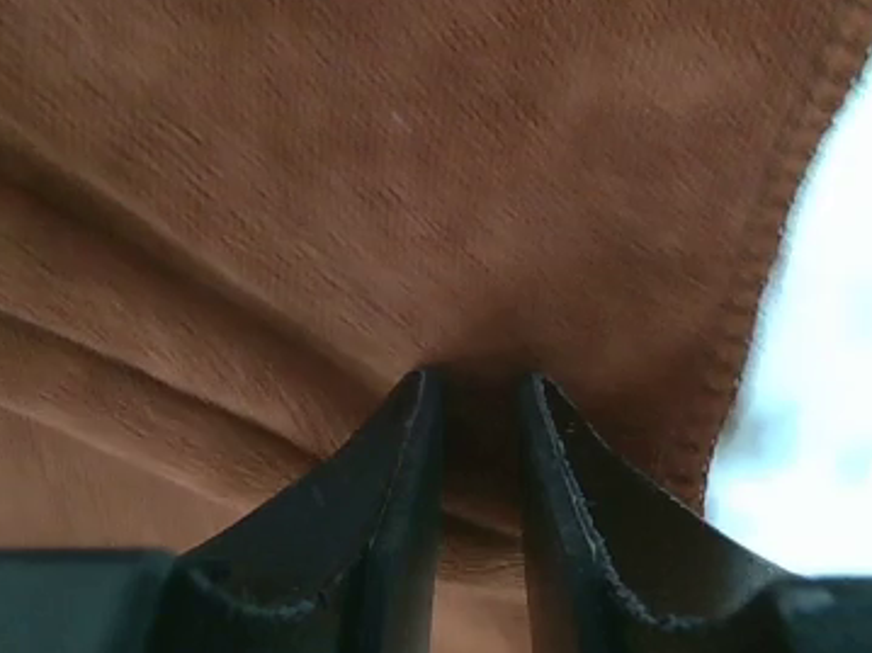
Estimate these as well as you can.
What's the distance to the cloth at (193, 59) from the camera position? In meters, please. Format: JSON
Answer:
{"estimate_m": 0.123}
how much left or right till im lined up with the cloth
In meters, please. Format: JSON Positive means right.
Answer:
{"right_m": -0.036}
